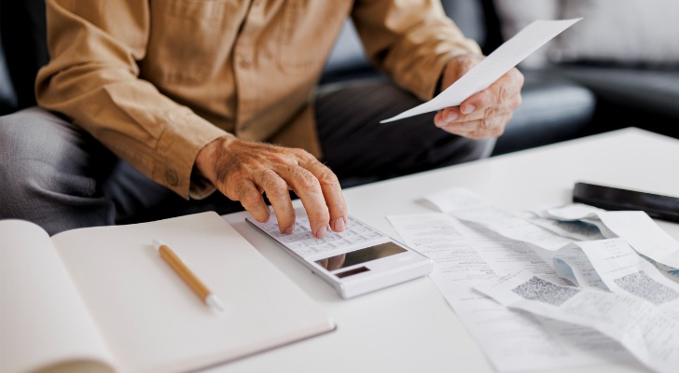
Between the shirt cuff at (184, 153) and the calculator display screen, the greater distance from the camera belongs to the shirt cuff.
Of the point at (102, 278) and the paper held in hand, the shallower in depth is the point at (102, 278).
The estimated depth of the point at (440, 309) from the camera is 65.5 cm.
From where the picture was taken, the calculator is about 70.7 cm away.
